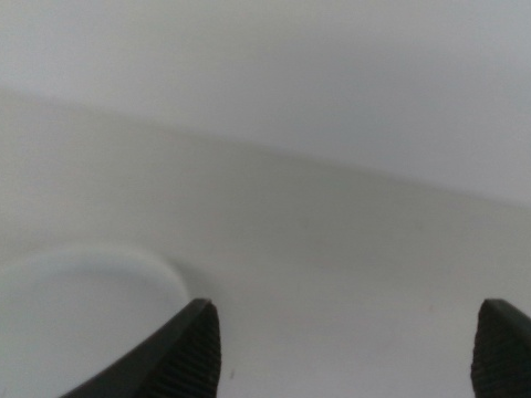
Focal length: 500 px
How far apart sideways are the gripper tips and the bowl near (70, 292), and in what direction, in centimeters?
left 22.8
i need the depth for the bowl near (70, 292)
Answer in centimeters. Just the number.
43.7
